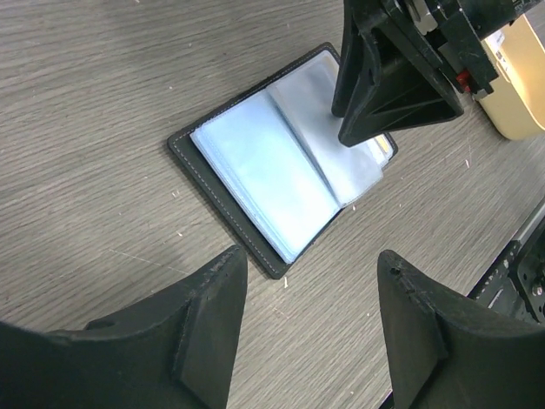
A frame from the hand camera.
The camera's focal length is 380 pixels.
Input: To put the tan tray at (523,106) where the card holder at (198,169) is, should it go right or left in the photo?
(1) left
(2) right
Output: (1)
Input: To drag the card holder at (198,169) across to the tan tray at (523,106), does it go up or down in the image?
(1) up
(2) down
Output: (1)
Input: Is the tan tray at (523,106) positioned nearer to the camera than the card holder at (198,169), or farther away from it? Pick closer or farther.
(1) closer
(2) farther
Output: (2)
